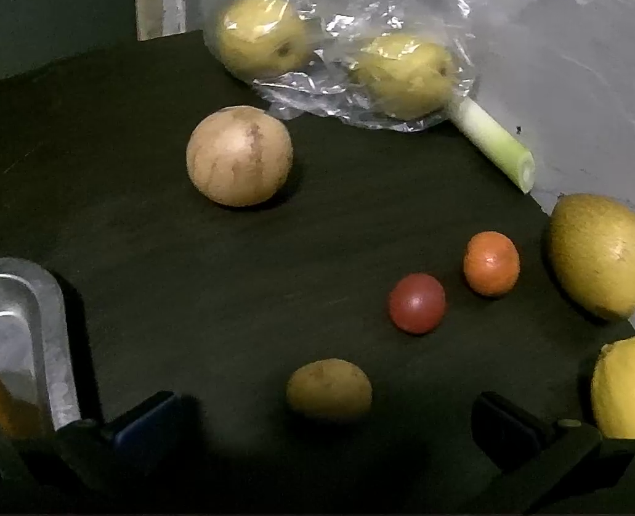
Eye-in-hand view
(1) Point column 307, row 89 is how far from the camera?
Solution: 274 millimeters.
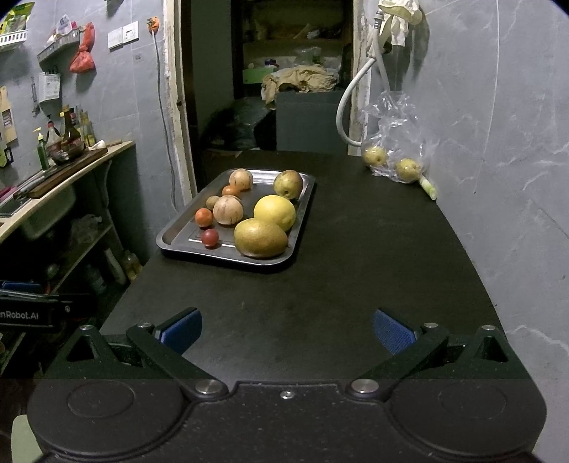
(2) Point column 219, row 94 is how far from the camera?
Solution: 1851 millimeters.
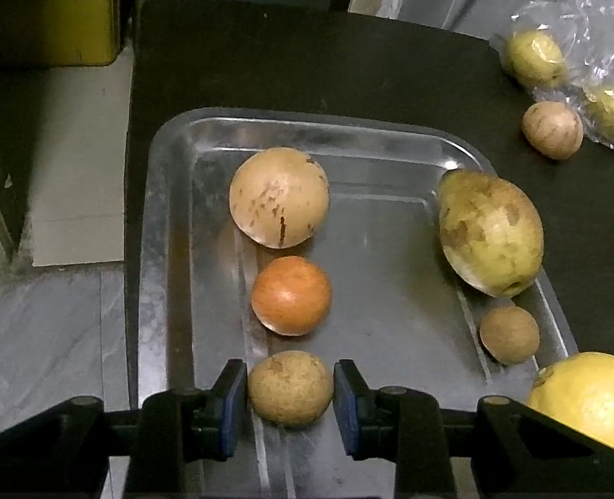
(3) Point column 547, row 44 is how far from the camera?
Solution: 380 millimeters.
